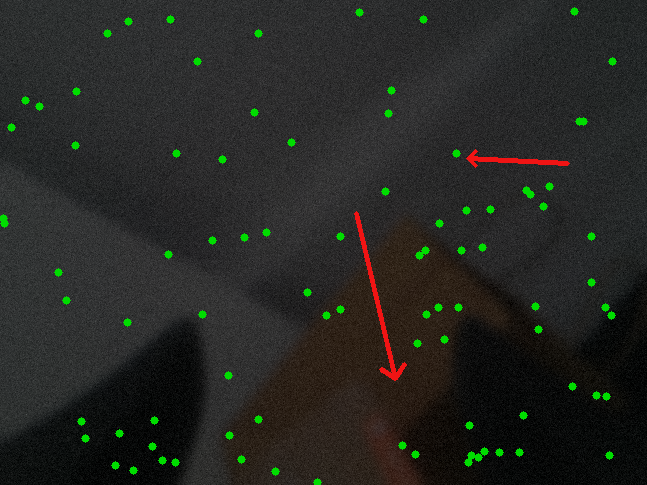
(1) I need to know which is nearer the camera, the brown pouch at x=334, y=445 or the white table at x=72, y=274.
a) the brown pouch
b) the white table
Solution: a
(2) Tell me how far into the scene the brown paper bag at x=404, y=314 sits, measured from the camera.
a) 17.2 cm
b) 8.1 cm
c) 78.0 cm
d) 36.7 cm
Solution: d
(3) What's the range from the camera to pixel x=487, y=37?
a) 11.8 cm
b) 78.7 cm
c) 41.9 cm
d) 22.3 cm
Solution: b
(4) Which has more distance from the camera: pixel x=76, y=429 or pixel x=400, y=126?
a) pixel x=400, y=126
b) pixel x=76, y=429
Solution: a
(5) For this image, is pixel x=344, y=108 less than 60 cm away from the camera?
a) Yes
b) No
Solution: b
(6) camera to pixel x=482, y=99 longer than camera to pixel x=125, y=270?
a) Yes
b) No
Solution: a
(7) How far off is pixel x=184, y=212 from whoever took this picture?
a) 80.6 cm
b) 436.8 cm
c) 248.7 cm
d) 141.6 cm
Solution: a
